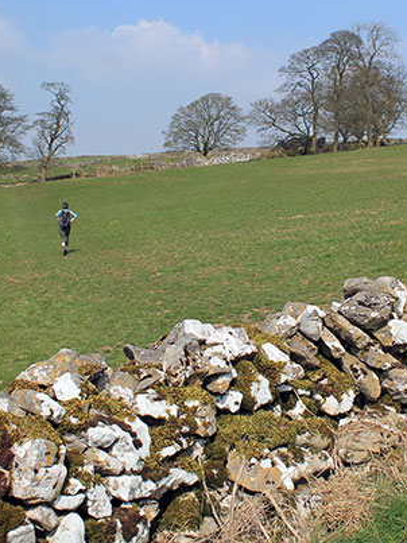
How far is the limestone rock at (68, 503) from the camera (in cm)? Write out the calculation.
Opposite edges: (52, 503), (84, 501)
True size ≈ 21.2 cm
Size in pixels = √((84 - 52)² + (503 - 501)²) = 32 px
Focal length ≈ 570 px
Distance = focal length · true size / size in pixels = 570 · 21.2 / 32 = 377.6 cm
